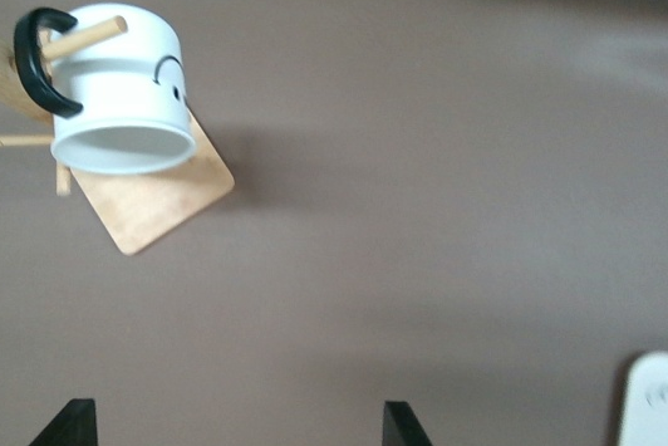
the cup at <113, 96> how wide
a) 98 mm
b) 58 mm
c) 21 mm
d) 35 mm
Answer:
a) 98 mm
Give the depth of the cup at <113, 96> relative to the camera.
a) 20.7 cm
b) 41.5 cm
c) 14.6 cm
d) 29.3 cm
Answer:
d) 29.3 cm
